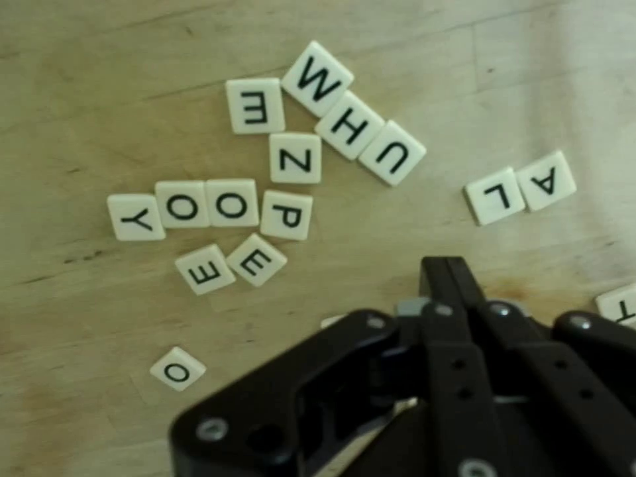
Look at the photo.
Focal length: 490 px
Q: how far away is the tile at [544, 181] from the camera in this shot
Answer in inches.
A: 7.2 in
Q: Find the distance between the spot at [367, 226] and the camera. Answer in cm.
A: 19.6 cm
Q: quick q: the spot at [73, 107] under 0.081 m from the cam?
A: no
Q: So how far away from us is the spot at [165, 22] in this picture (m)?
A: 0.164 m
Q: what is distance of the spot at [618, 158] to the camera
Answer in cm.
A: 17.9 cm
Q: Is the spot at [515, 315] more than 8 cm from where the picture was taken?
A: yes
